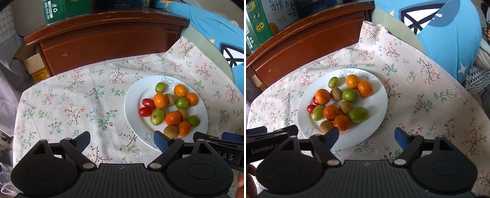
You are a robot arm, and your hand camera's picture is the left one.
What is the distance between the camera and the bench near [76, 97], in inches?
10.5 inches.
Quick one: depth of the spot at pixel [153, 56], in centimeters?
34.8 centimeters.
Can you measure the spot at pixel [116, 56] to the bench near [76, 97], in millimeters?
176 millimeters.
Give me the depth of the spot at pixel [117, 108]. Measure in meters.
0.248 meters.
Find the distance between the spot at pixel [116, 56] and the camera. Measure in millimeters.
330 millimeters.
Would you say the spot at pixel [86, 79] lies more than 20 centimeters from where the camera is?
Yes.
